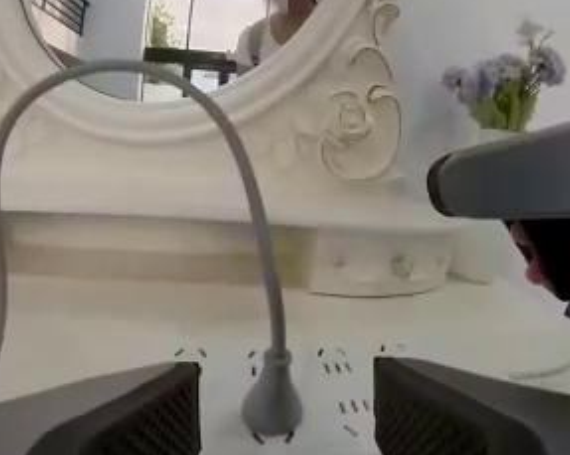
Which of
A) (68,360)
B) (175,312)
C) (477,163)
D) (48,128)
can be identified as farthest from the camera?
(48,128)

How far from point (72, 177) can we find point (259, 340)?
0.998 ft

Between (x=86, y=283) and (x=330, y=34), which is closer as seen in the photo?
(x=86, y=283)

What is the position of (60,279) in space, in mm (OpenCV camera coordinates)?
(-240, 58, 276)

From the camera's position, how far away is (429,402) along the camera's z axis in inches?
2.48

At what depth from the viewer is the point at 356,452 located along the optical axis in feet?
0.489

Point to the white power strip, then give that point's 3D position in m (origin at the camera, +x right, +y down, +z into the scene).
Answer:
[336,438], at (0.030, 0.126, 0.159)

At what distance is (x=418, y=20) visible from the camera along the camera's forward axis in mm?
365

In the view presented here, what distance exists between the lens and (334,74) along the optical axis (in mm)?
349

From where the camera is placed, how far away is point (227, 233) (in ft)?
1.254

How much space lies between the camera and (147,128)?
31.9cm

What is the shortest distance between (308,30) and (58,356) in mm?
414

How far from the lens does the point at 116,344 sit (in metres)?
0.211

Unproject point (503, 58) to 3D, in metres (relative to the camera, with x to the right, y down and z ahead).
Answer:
(0.280, -0.212, 0.296)

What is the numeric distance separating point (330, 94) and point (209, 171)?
0.601ft

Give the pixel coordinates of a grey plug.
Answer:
(273,400)

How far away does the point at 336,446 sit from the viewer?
0.500 ft

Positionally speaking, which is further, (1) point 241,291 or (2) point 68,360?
(1) point 241,291

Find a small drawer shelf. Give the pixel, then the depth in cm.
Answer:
(374, 267), 31.5 cm

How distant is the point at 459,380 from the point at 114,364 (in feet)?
0.715
